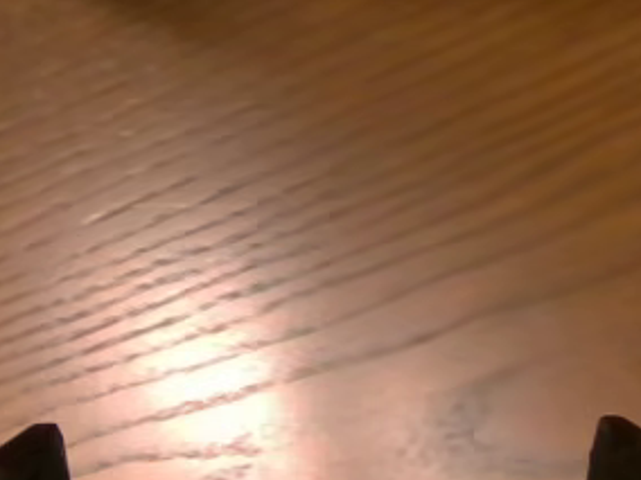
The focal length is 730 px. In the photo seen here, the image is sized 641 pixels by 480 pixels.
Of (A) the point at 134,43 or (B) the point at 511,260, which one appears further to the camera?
(B) the point at 511,260

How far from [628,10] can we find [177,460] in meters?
0.158

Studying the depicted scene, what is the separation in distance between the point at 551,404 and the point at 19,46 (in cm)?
16.0

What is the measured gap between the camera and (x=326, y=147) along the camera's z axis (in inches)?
6.67

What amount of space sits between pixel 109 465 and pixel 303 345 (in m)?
0.062

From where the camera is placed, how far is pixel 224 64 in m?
0.161

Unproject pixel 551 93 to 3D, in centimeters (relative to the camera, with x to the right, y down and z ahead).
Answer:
(5.4, -3.4, 16.9)

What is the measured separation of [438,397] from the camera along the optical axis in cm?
19.5

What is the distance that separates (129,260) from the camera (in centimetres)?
17.6

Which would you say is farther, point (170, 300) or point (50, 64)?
point (170, 300)

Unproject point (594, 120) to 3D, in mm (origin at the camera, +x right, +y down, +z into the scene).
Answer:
(65, -28, 172)

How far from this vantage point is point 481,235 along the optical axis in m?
0.180

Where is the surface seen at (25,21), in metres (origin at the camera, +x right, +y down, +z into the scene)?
(-0.063, -0.047, 0.155)

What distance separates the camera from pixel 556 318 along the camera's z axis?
0.190 meters

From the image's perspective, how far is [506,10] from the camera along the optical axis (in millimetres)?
161

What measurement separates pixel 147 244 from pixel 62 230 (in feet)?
0.066

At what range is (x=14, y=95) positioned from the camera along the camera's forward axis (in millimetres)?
160

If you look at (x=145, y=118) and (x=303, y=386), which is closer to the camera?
(x=145, y=118)

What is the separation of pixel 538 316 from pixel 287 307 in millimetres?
65

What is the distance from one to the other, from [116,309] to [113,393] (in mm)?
24

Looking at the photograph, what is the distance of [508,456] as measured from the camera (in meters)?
0.204
